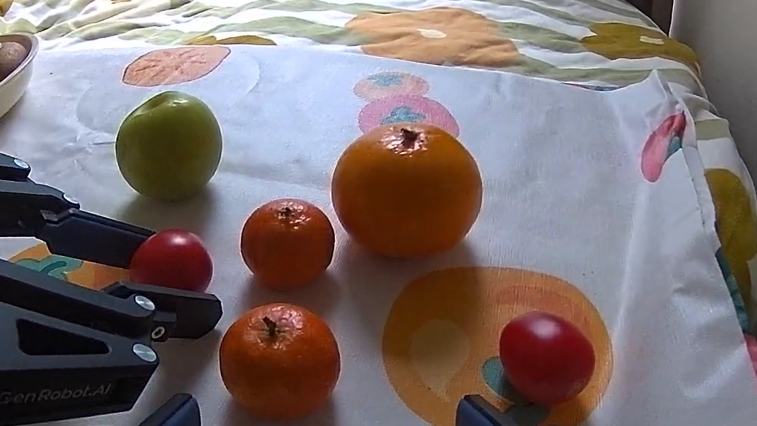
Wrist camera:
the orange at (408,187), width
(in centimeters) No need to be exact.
6 centimeters
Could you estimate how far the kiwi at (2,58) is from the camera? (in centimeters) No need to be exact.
34 centimeters
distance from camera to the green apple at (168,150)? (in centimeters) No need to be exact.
24 centimeters
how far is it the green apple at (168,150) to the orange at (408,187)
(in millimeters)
110 millimeters
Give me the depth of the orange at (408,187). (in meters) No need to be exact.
0.20 meters
